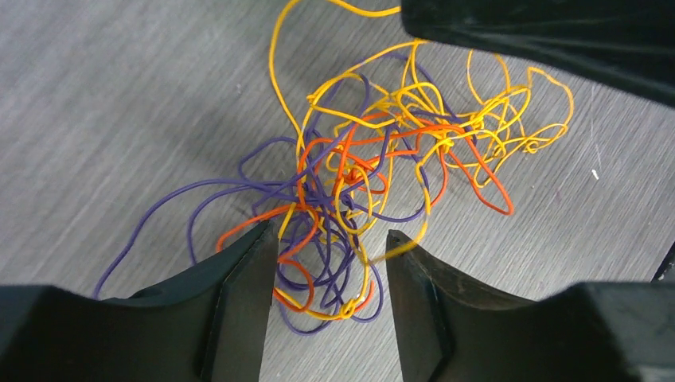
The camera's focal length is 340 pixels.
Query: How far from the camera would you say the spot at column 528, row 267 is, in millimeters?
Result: 228 mm
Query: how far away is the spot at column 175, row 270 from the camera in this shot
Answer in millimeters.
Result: 172 mm
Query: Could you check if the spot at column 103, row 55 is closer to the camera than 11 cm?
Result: No
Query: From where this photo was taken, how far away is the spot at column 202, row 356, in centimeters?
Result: 6.4 cm
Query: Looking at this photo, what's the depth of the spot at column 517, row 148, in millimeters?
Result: 220 mm
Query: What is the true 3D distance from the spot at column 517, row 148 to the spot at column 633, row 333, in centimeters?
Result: 21.2 cm
